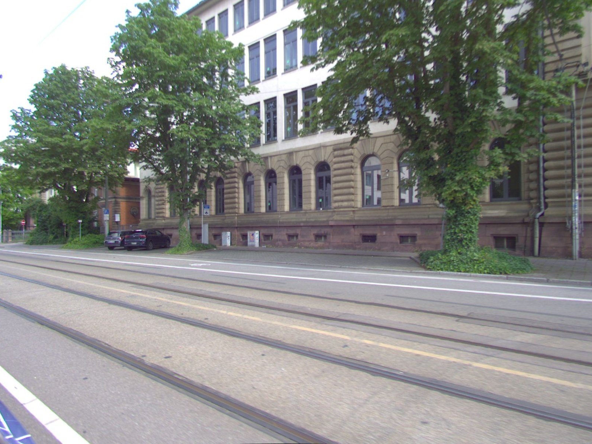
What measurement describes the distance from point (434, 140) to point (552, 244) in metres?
7.06

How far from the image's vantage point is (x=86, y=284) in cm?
992

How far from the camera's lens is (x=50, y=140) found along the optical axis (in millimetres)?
26844

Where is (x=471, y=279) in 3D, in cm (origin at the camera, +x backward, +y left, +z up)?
(-1063, -497, -159)

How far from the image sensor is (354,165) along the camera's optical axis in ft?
70.8

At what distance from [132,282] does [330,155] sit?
1517cm

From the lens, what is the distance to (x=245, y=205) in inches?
1101

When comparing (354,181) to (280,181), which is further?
(280,181)

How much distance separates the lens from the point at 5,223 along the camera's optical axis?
49337 millimetres

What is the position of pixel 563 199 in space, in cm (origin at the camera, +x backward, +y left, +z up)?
(-1523, -1081, 89)

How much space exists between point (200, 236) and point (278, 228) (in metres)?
8.96

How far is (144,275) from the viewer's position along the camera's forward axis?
11.8 metres

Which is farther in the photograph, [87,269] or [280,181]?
[280,181]

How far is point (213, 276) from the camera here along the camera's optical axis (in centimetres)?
1136

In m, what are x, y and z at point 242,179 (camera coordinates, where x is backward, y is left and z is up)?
(-27.80, 4.02, 3.15)

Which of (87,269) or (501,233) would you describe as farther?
(501,233)

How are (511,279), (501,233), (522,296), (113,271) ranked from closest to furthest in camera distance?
1. (522,296)
2. (511,279)
3. (113,271)
4. (501,233)

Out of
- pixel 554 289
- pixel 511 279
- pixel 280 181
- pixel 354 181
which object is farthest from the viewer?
pixel 280 181

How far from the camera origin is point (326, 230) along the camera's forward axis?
74.0 feet

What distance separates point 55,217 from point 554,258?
43.0m

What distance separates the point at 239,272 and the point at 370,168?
461 inches

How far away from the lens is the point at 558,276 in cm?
1050

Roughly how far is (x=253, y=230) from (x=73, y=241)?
17.7 metres
